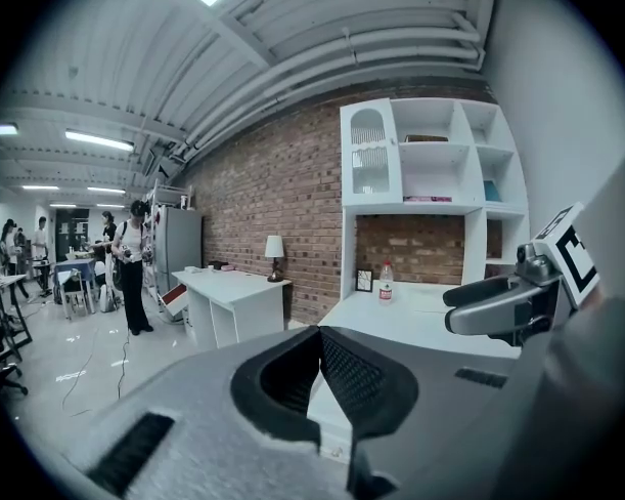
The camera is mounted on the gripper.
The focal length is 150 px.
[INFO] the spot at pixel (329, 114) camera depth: 44.1 inches.
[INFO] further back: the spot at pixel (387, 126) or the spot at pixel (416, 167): The spot at pixel (416, 167).
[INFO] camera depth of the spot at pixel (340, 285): 45.2 inches.
